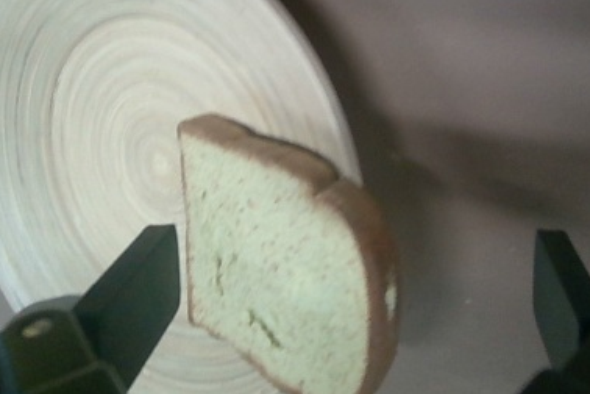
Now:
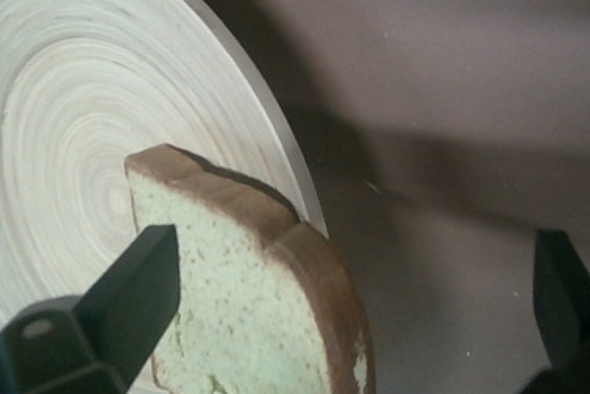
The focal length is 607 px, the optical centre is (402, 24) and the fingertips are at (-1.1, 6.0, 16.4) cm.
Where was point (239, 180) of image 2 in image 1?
[283, 144]
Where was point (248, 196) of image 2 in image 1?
[296, 155]
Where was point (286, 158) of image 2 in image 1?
[333, 125]
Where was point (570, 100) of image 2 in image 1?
[571, 96]
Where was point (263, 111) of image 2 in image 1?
[316, 85]
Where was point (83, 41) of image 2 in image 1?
[143, 19]
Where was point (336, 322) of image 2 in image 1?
[374, 255]
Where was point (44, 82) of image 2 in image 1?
[100, 53]
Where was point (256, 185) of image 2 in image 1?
[299, 148]
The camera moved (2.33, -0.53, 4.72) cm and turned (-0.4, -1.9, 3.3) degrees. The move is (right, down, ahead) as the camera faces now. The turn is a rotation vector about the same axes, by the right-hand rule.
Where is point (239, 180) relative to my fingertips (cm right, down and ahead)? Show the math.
Same point in image 1: (283, 144)
Lens distortion: small
Corrected for the turn = (283, 144) rotated by (0.4, 1.9, -3.3) degrees = (311, 145)
Shift in x = 311 - 239 = 72 px
Pixels from centre = 311 - 402 = -91 px
Depth = (focal length × move right - pixels from centre × move ahead) / shift = (607 × 2.33 - (-91) × 4.72) / 72 = (1414.31 - (-429.52)) / 72 = 1843.83 / 72 = 25.6 cm
Right of the camera = (x - centre x) × depth / focal length = (239 - 402) × 25.6 / 607 = -6.9 cm
Down from the camera = (y - centre y) × depth / focal length = (180 - 24) × 25.6 / 607 = 6.6 cm
From the fingertips = (right, down, depth) - fingertips = (-6.9, 6.6, 25.6) - (-1.1, 6.0, 16.4) = (-5.8, 0.6, 9.2) cm
Would the fingertips close on that exact spot? no
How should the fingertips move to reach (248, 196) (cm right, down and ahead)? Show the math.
Same point in image 1: (296, 155)
Lens distortion: small
Corrected for the turn = (296, 155) rotated by (0.4, 1.9, -3.3) degrees = (324, 155)
Shift in x = 324 - 248 = 76 px
Pixels from centre = 324 - 402 = -78 px
Depth = (focal length × move right - pixels from centre × move ahead) / shift = (607 × 2.33 - (-78) × 4.72) / 76 = (1414.31 - (-368.16)) / 76 = 1782.47 / 76 = 23.5 cm
Right of the camera = (x - centre x) × depth / focal length = (248 - 402) × 23.5 / 607 = -6.0 cm
Down from the camera = (y - centre y) × depth / focal length = (196 - 24) × 23.5 / 607 = 6.7 cm
From the fingertips = (right, down, depth) - fingertips = (-6.0, 6.7, 23.5) - (-1.1, 6.0, 16.4) = (-4.9, 0.7, 7.1) cm
Would the fingertips close on that exact spot? no
